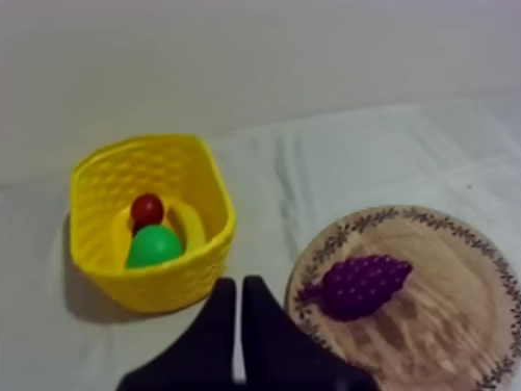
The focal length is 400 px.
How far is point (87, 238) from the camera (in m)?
0.494
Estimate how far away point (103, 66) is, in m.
0.638
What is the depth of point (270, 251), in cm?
56.1
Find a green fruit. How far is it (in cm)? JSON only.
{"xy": [157, 248], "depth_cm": 49.9}
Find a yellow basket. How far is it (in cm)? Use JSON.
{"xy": [161, 164], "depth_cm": 60.0}
